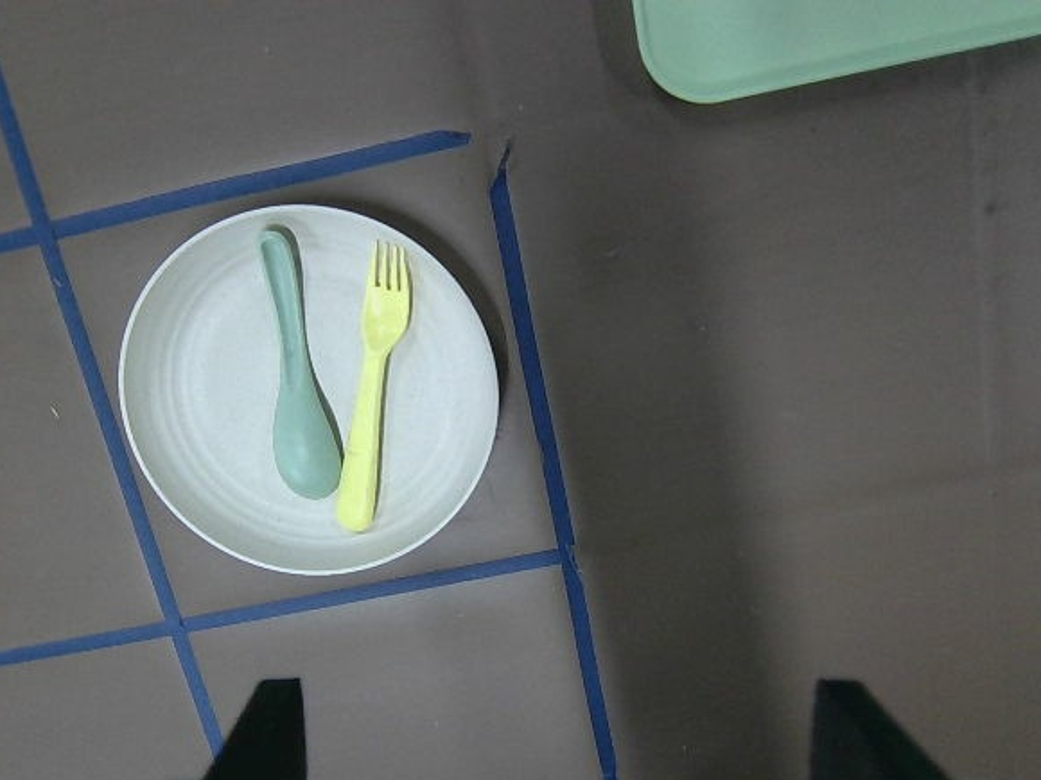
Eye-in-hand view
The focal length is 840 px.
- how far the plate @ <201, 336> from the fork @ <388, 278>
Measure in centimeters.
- 11.0 cm
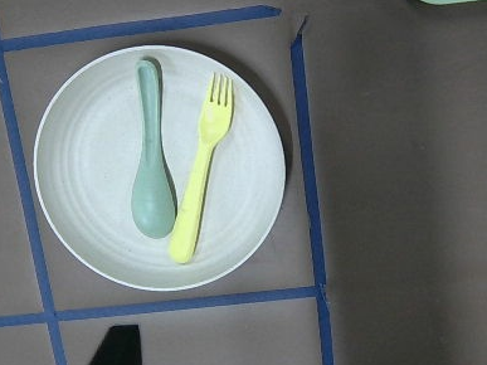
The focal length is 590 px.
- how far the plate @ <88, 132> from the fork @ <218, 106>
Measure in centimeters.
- 11.1 cm
